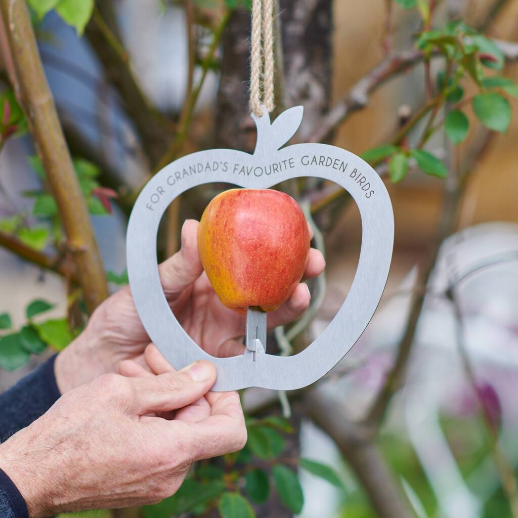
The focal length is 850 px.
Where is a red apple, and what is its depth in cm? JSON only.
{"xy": [254, 247], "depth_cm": 50.0}
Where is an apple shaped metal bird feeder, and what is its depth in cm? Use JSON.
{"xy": [261, 178], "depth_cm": 51.4}
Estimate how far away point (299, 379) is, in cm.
50.5
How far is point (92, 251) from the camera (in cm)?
61.3
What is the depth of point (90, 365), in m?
0.63
